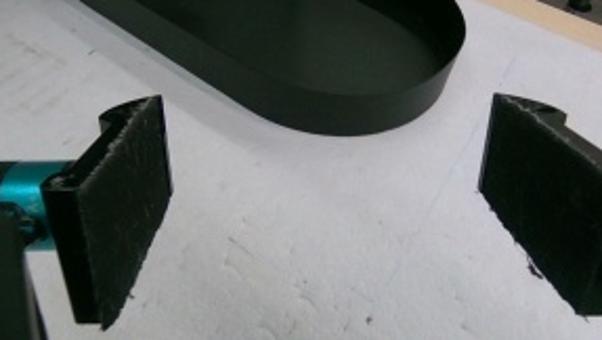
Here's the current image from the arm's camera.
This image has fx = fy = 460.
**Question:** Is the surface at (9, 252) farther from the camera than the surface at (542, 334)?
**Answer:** No.

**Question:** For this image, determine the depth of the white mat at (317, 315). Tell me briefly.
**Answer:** About 0.181 m from the camera.

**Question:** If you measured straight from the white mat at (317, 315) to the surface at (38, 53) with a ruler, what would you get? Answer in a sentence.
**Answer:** It comes to 0.215 m.

